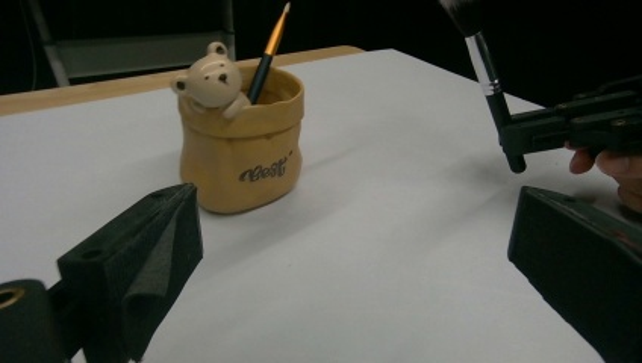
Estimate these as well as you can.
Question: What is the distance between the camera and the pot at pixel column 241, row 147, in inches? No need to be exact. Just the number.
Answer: 8

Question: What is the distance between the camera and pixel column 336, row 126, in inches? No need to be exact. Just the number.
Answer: 13

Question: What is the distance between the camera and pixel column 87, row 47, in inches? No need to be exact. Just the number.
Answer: 52

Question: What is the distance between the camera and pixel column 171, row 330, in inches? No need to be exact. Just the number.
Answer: 6

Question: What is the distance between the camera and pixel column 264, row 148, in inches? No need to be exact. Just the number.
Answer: 8

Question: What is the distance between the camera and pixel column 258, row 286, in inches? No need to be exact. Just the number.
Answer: 7

